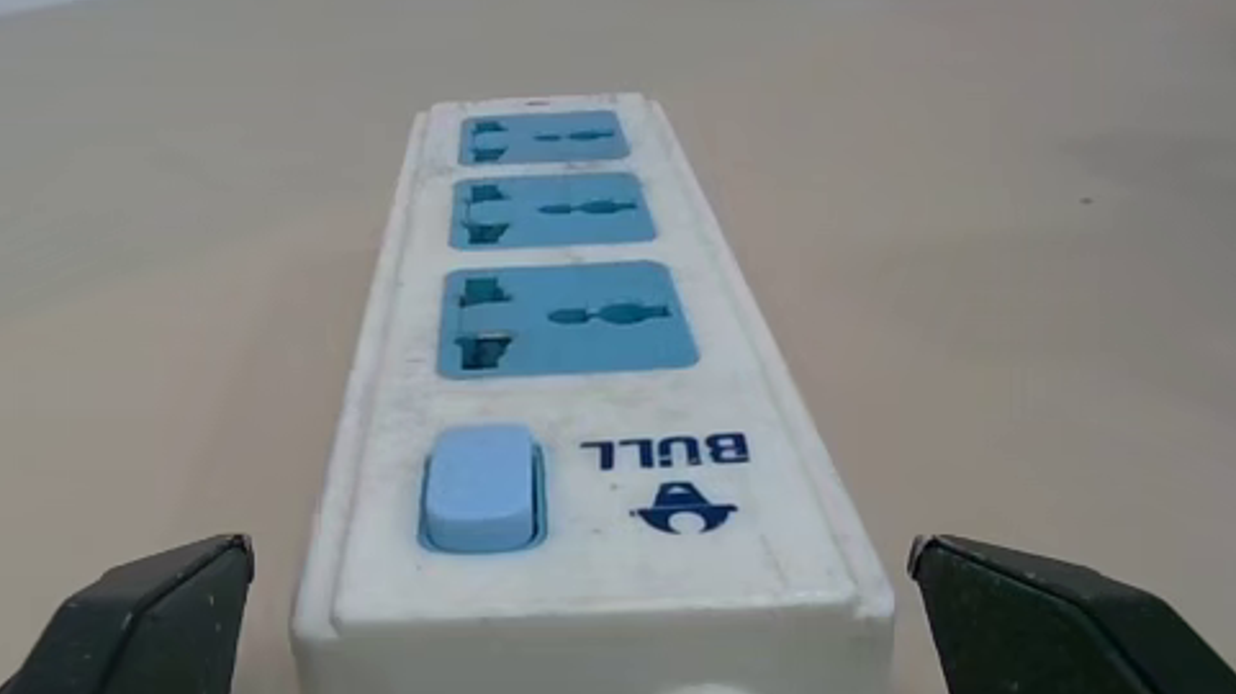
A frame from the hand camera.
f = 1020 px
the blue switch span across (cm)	1.1
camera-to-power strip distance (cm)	10.2
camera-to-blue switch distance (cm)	9.7
